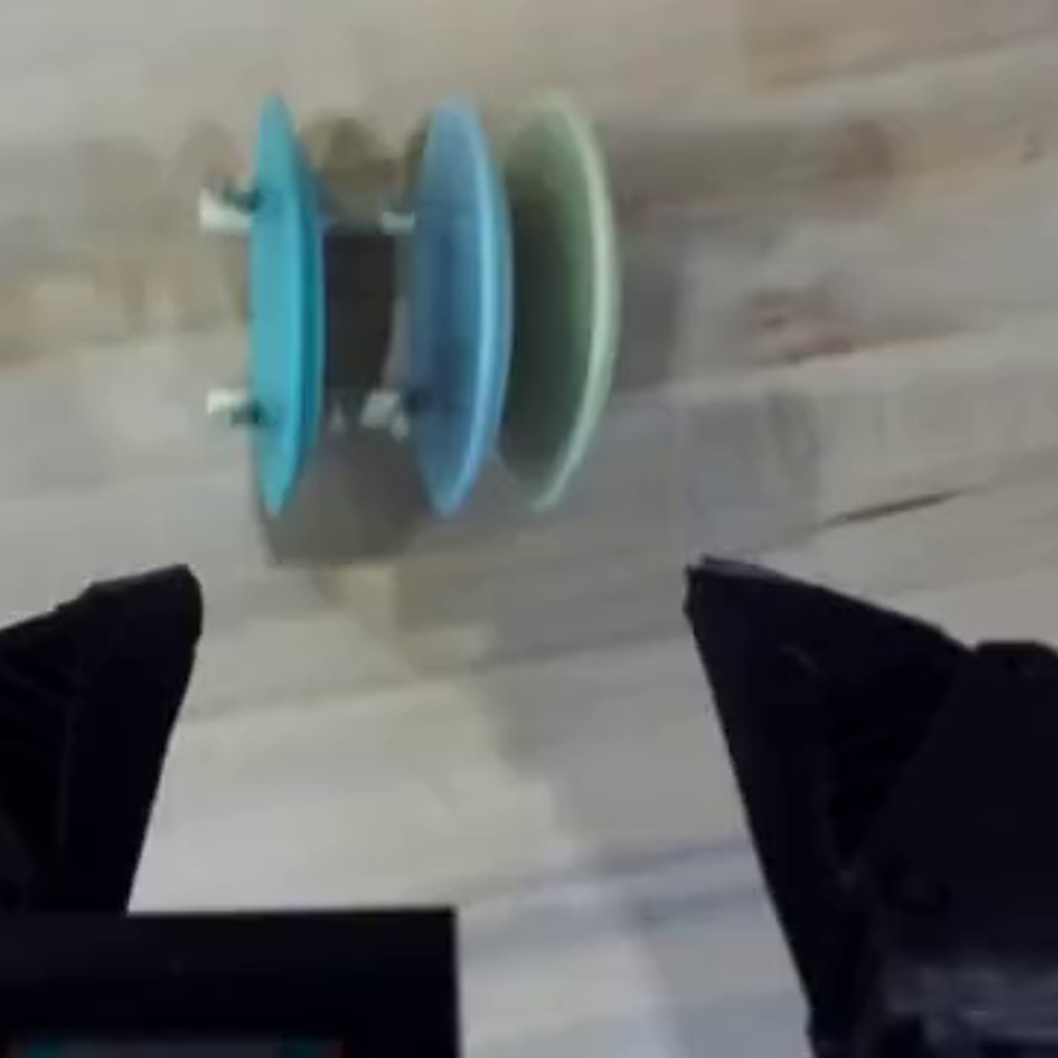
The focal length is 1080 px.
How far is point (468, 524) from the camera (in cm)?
37.7
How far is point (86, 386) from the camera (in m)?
0.364
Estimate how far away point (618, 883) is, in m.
0.402
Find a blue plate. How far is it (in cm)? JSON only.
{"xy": [283, 236], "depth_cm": 25.9}
